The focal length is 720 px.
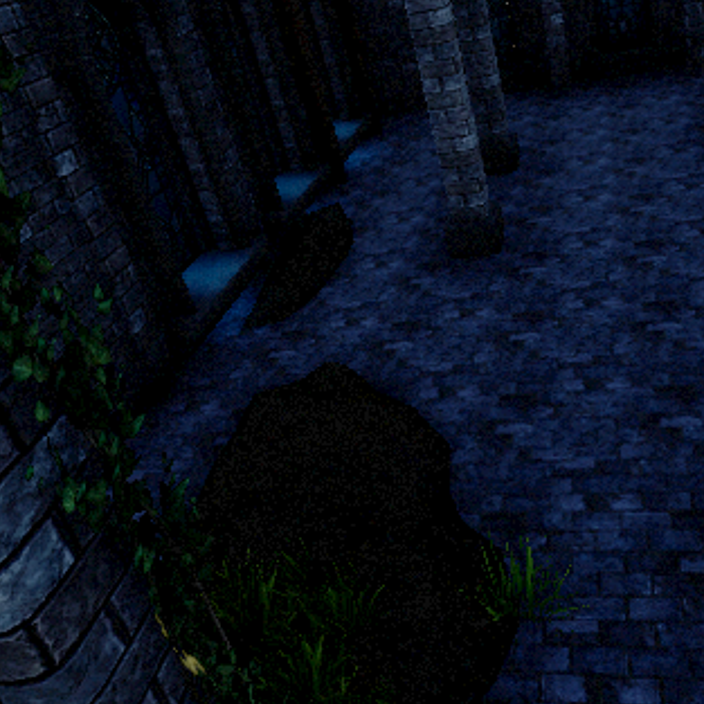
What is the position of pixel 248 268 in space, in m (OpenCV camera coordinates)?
(-1.41, -1.23, 10.30)

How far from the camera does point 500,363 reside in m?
7.74

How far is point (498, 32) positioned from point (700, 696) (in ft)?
48.1

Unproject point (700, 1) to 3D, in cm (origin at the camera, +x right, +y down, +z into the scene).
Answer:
(739, -743, 1353)

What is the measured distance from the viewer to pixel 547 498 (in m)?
6.09

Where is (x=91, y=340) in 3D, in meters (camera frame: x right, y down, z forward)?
(-0.76, -0.06, 2.26)

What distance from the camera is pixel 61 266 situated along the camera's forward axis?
7.65 meters

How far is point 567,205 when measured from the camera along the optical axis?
410 inches

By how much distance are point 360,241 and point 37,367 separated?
30.6 ft

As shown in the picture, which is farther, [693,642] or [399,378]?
[399,378]

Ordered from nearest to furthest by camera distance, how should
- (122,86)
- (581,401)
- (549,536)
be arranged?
(549,536) → (581,401) → (122,86)

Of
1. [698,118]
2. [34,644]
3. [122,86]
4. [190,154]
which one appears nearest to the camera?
[34,644]

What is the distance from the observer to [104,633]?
251cm

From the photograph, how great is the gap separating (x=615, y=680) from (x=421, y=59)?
6.84 metres

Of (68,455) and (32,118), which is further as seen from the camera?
(32,118)

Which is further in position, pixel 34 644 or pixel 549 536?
pixel 549 536

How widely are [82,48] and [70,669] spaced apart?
6.87 m

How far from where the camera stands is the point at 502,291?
29.3 ft

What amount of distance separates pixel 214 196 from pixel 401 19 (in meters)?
8.35

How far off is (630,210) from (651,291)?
2.25 metres

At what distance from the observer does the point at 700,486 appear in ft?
18.7

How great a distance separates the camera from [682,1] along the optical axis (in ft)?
45.1

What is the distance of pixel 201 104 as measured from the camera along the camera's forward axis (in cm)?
946
